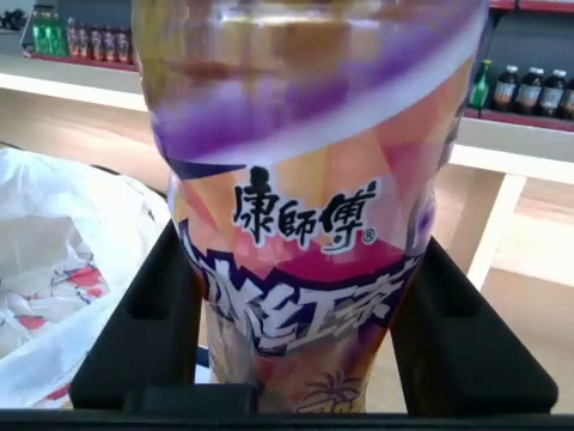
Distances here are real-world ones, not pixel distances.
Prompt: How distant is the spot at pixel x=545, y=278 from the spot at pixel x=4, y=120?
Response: About 36.0 in.

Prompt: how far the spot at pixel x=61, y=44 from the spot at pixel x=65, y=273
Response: About 79.8 in.

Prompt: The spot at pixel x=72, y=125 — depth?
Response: About 25.9 in.

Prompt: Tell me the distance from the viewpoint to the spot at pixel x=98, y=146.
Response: About 26.0 in.

